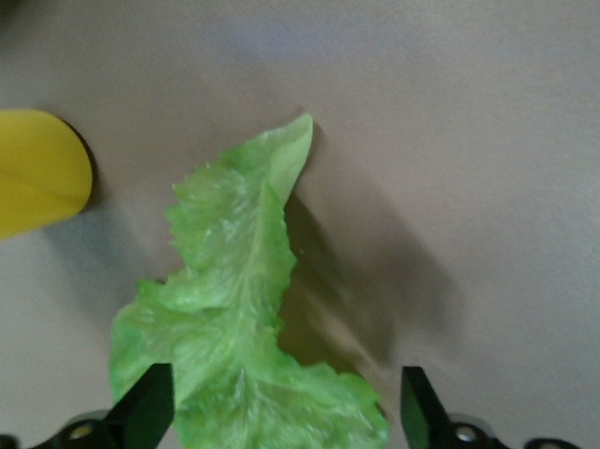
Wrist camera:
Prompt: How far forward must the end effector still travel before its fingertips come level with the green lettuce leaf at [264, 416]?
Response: The green lettuce leaf at [264, 416] is 0.008 m ahead.

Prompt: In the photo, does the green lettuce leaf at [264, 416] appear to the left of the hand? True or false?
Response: true

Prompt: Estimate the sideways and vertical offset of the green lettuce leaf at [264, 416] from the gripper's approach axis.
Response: The sideways and vertical offset from the gripper's axis to the green lettuce leaf at [264, 416] is 0.012 m left and 0.021 m down.

